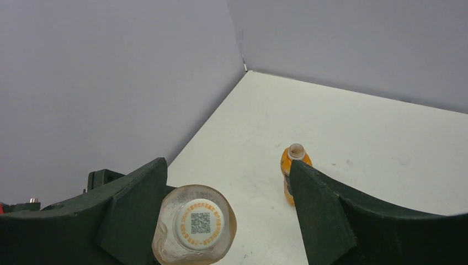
the printed code width estimate	1 centimetre
the orange bottle depth value	44 centimetres
depth reading for the printed code	14 centimetres
